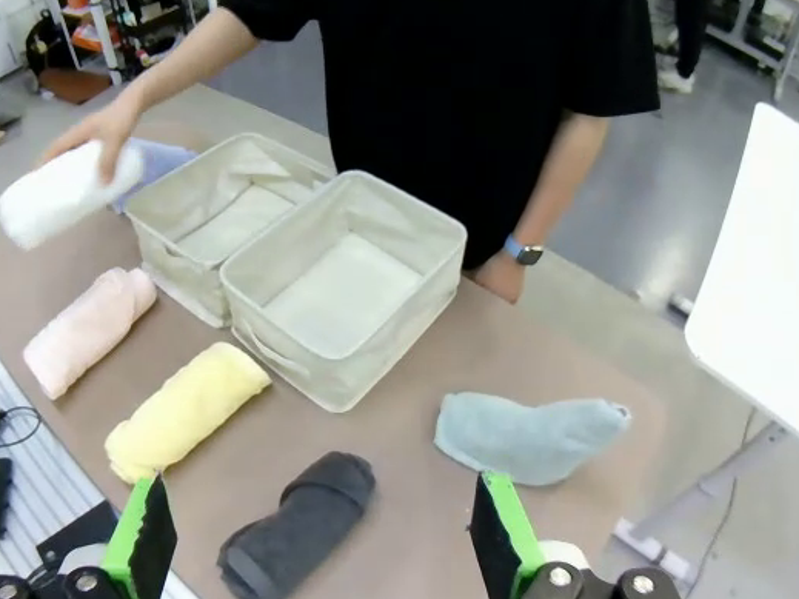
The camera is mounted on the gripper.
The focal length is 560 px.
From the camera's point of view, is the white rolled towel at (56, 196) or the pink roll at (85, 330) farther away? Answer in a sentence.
The farther one is the pink roll.
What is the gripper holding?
The gripper isn't holding anything; its jaws are open and empty.
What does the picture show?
A person in a black t-shirt holds a white rolled towel over a brown table with two open fabric bins and several other rolled towels, with a robot's gripper jaws in the foreground.
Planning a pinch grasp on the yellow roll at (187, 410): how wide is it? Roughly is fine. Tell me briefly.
Somewhere near 9cm.
